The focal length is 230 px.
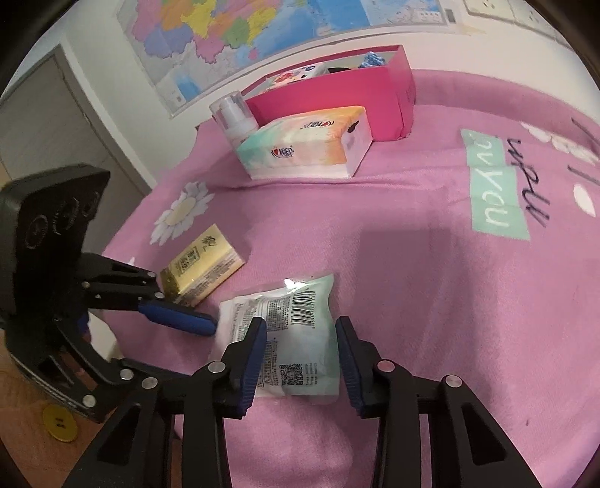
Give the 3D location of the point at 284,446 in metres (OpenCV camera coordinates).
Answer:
(-0.009, 0.101, 0.098)

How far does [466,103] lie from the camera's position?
0.224 m

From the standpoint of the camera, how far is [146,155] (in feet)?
3.395

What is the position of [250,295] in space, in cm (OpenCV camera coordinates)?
(-3.7, 2.4, 16.6)

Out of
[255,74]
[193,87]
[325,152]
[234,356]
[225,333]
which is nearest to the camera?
[234,356]

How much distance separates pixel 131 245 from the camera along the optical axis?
1.087 feet

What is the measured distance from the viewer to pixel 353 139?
0.193 m

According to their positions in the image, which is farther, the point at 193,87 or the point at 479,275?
the point at 193,87

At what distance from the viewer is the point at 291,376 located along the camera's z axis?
0.115 metres

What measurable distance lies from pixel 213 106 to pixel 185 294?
22.6 cm

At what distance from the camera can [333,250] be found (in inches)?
6.47

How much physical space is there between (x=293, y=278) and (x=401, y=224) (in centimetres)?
8.6

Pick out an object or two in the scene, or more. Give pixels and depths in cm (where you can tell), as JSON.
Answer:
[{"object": "pink box", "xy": [338, 90], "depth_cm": 19.8}, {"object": "clear-wrapped wipe packet", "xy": [289, 338]}, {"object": "pink bedspread", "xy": [431, 285], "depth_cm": 11.9}]

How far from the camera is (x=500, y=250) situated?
10.9 centimetres

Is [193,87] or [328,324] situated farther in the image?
[193,87]

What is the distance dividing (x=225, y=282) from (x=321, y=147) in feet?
0.463

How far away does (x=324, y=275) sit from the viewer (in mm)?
155

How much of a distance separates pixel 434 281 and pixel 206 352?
16.3cm
